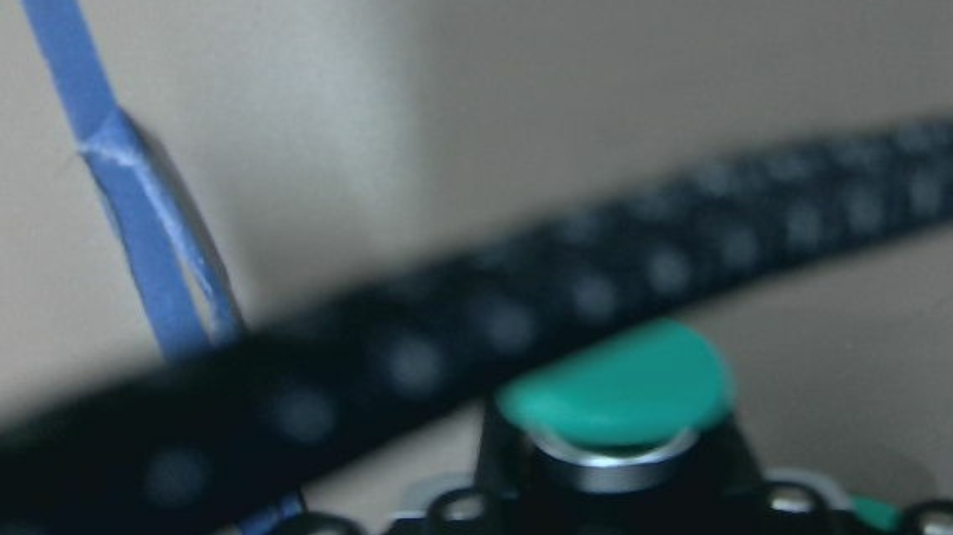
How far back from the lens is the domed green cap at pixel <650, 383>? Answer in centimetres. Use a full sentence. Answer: The depth of the domed green cap at pixel <650, 383> is 13.5 centimetres.
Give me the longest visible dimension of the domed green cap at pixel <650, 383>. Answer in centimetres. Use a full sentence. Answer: The length of the domed green cap at pixel <650, 383> is about 3.8 centimetres.
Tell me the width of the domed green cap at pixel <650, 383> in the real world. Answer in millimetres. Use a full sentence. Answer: The physical width of the domed green cap at pixel <650, 383> comes out to 18 millimetres.
